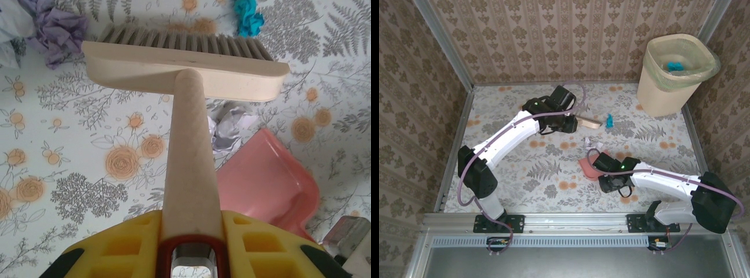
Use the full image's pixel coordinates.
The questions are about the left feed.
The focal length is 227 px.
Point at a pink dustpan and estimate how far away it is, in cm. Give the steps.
Position in the image: (272, 179)
Opposite edges: (226, 162), (319, 195)
Span in the image = sqrt((319 - 226)^2 + (195 - 162)^2) = 99 px
True span: about 13.6 cm
Depth = focal length * true span / span in the image = 227 * 13.6 / 99 = 31.2 cm
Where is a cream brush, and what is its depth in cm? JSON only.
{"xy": [185, 64], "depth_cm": 15.4}
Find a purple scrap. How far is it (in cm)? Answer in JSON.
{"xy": [58, 31], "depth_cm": 24.5}
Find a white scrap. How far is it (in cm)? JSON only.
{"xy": [229, 130], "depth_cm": 30.8}
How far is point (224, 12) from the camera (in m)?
0.312
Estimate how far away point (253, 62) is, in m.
0.165
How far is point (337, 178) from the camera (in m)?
0.343
